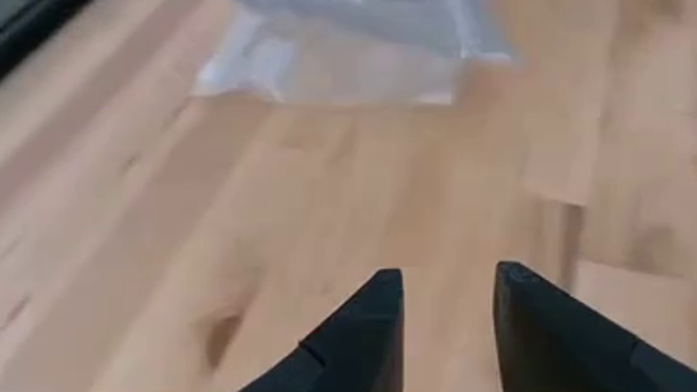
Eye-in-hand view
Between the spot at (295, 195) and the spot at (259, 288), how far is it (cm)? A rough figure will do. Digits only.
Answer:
6
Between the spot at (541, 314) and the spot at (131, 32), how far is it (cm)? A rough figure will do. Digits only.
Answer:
40
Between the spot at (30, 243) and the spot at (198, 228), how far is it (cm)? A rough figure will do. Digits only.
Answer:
8
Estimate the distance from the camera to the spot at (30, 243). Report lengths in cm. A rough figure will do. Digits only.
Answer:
31
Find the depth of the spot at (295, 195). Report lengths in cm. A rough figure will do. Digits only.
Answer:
31
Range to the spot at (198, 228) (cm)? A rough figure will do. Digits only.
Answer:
30
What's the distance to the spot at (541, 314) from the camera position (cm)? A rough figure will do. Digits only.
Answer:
8
